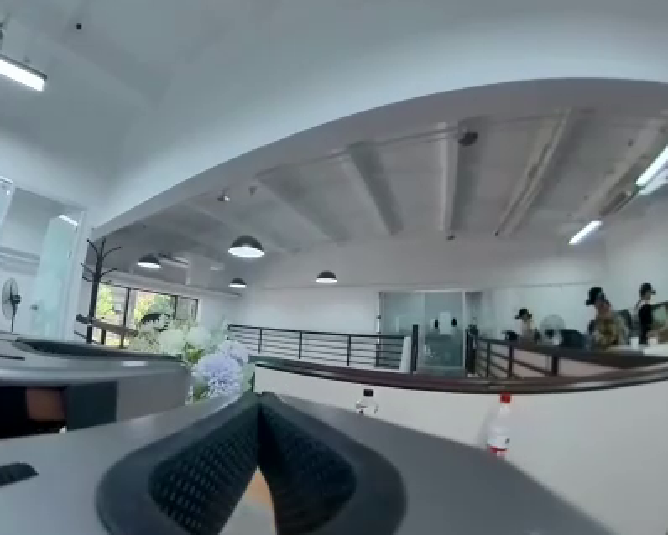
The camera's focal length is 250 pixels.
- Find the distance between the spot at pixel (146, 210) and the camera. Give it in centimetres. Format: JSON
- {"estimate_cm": 190.8}
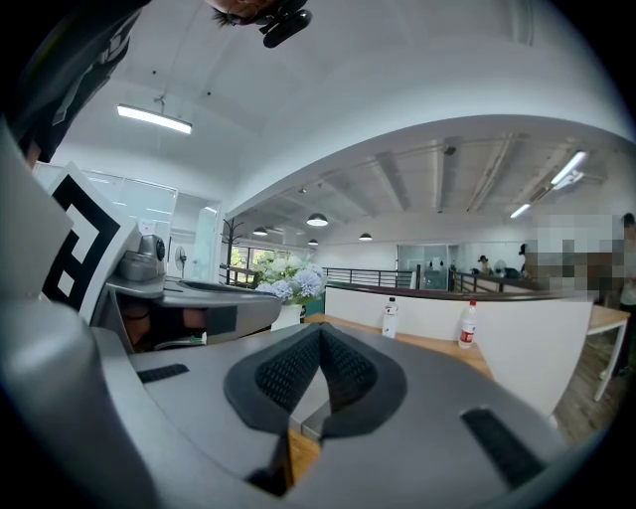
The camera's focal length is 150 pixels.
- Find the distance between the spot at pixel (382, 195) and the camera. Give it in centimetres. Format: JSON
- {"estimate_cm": 419.4}
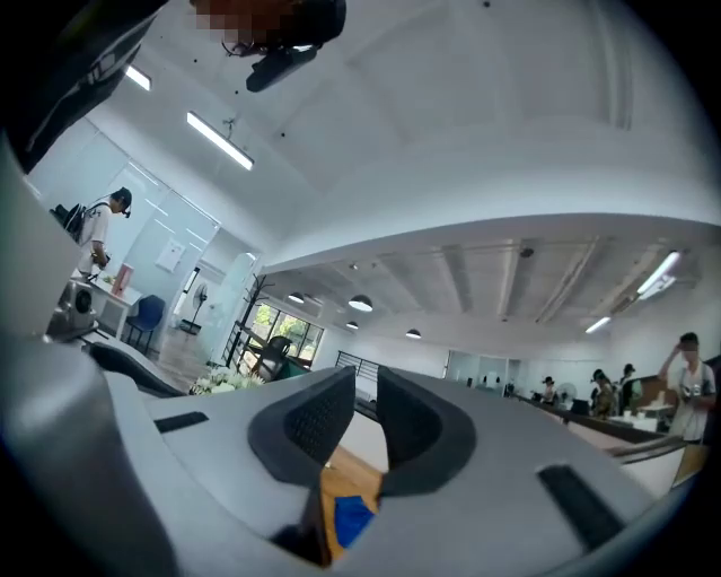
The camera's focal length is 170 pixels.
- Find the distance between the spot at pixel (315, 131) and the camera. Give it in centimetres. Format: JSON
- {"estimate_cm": 186.3}
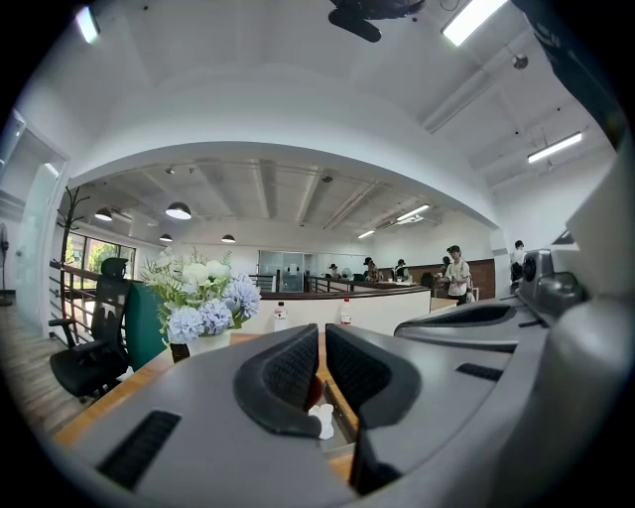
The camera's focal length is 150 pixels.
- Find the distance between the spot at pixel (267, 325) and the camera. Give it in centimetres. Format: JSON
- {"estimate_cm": 79.8}
